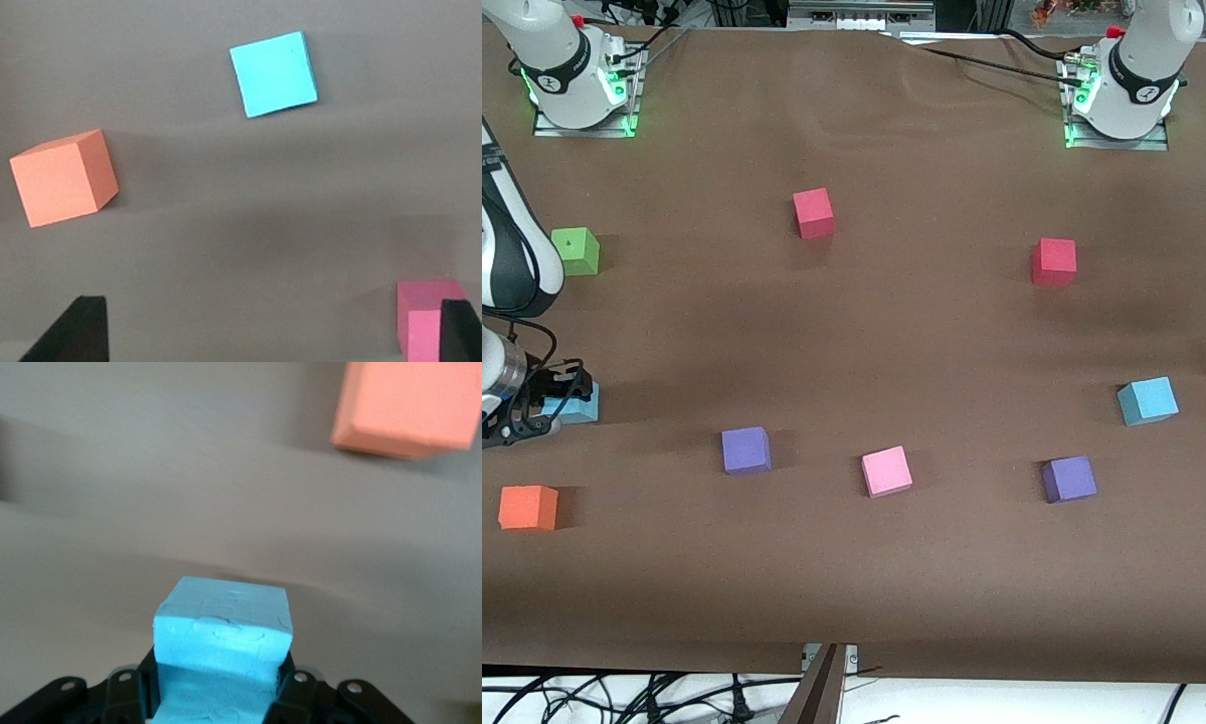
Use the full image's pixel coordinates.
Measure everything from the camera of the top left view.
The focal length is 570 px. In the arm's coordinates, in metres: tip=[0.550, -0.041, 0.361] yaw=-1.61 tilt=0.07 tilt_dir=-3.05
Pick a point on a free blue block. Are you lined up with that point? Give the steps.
Free blue block: at (277, 73)
Spot straight below the gripper: (297, 102)
Offset right in the picture ~ -0.014 m
Offset up in the picture ~ 0.034 m
Picture right, in the arm's axes = (cos(yaw), sin(yaw)) = (cos(-1.61), sin(-1.61)) = (-0.039, -0.999)
Picture up, in the arm's axes = (-sin(yaw), cos(yaw)) = (0.999, -0.039)
Move = offset right * picture right + offset up * picture up = -0.014 * (-0.039, -0.999) + 0.034 * (0.999, -0.039) = (0.035, 0.013) m
Target = tip + move = (0.550, -0.041) + (0.035, 0.013) = (0.585, -0.028) m
Distance to move = sqrt(0.035**2 + 0.013**2) = 0.037 m
Lined up (within 0.02 m)? 0.037 >= 0.02, so no
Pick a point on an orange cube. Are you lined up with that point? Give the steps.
Orange cube: at (63, 178)
Spot straight below the gripper: (297, 102)
Offset right in the picture ~ -0.196 m
Offset up in the picture ~ -0.050 m
Picture right, in the arm's axes = (cos(yaw), sin(yaw)) = (cos(-1.61), sin(-1.61)) = (-0.039, -0.999)
Picture up, in the arm's axes = (-sin(yaw), cos(yaw)) = (0.999, -0.039)
Move = offset right * picture right + offset up * picture up = -0.196 * (-0.039, -0.999) + (-0.050) * (0.999, -0.039) = (-0.042, 0.198) m
Target = tip + move = (0.550, -0.041) + (-0.042, 0.198) = (0.508, 0.157) m
Distance to move = sqrt((-0.042)**2 + 0.198**2) = 0.202 m
Lined up (within 0.02 m)? 0.202 >= 0.02, so no
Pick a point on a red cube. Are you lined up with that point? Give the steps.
Red cube: at (427, 323)
Spot straight below the gripper: (297, 102)
Offset right in the picture ~ 0.113 m
Offset up in the picture ~ -0.191 m
Picture right, in the arm's axes = (cos(yaw), sin(yaw)) = (cos(-1.61), sin(-1.61)) = (-0.039, -0.999)
Picture up, in the arm's axes = (-sin(yaw), cos(yaw)) = (0.999, -0.039)
Move = offset right * picture right + offset up * picture up = 0.113 * (-0.039, -0.999) + (-0.191) * (0.999, -0.039) = (-0.195, -0.105) m
Target = tip + move = (0.550, -0.041) + (-0.195, -0.105) = (0.355, -0.146) m
Distance to move = sqrt((-0.195)**2 + (-0.105)**2) = 0.221 m
Lined up (within 0.02 m)? 0.221 >= 0.02, so no
